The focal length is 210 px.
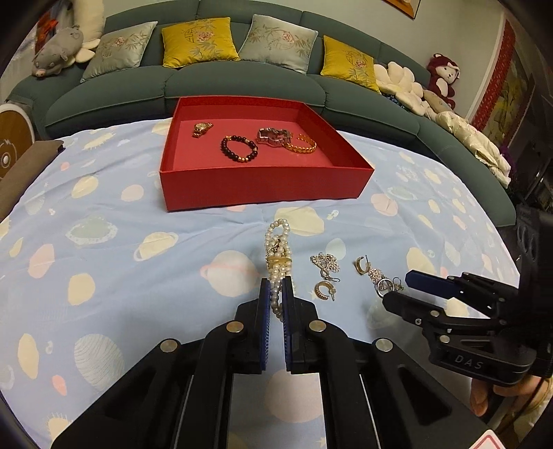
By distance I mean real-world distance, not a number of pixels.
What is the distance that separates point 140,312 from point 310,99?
964 millimetres

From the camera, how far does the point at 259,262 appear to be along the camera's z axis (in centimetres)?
18.3

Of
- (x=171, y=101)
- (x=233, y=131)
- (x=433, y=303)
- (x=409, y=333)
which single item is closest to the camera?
(x=409, y=333)

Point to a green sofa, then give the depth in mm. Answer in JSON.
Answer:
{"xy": [241, 86], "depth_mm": 705}

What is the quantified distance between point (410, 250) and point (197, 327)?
0.252 metres

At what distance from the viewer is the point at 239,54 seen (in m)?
0.891

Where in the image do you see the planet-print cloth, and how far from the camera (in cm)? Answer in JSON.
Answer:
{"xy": [103, 276], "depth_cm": 13.7}

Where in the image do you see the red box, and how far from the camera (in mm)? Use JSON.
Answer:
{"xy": [262, 186], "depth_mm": 209}

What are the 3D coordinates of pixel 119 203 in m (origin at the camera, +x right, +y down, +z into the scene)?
(-0.175, -0.032, 0.188)

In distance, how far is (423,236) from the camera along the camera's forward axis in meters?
0.260

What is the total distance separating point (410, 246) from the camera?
0.240 meters

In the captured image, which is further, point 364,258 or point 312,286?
point 364,258

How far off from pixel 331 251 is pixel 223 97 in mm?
316

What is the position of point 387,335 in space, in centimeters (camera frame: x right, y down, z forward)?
(9.9, 9.4, 16.0)

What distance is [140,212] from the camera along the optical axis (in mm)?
188

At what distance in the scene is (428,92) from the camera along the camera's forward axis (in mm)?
1226

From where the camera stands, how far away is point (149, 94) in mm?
606

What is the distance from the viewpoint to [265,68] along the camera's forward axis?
817 mm

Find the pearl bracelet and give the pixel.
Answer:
(278, 255)

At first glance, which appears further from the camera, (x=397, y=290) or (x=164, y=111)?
(x=164, y=111)

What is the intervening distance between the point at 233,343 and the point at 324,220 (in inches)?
7.24
